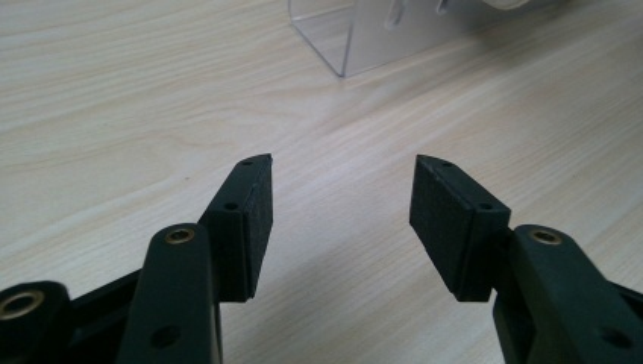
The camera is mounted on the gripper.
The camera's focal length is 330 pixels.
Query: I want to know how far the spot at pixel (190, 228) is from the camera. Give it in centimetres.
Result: 7.4 centimeters
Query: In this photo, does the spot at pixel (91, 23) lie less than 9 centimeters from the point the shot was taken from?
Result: no
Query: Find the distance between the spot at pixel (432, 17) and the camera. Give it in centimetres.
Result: 19.6 centimeters
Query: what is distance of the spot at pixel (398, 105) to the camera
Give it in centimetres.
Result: 19.0 centimeters
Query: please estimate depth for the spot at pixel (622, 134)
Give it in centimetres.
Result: 19.6 centimeters
